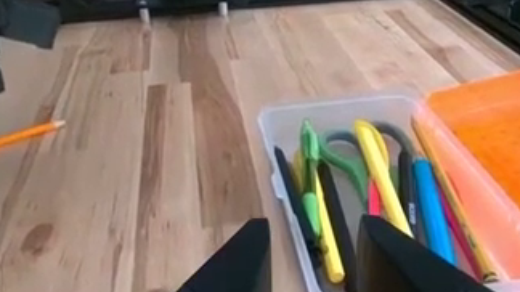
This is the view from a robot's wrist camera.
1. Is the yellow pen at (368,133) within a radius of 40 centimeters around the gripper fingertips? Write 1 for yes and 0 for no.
1
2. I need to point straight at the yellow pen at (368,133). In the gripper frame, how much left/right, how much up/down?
6.7 centimeters right and 6.7 centimeters down
